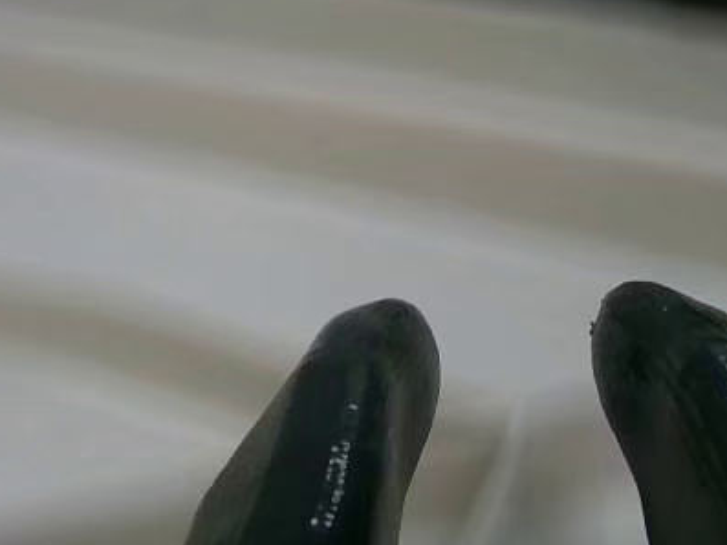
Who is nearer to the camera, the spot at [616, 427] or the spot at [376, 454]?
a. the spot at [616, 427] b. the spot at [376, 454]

b

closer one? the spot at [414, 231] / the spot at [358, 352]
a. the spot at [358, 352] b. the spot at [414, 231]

a

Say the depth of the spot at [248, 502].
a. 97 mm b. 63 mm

b

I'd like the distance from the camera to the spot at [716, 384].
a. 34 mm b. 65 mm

b

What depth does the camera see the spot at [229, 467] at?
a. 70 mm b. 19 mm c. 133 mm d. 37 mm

a

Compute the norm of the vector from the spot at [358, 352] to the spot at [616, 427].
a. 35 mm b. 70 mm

a

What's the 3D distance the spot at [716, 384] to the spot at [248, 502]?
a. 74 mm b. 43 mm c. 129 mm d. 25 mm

b

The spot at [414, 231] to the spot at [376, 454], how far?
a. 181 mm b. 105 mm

b

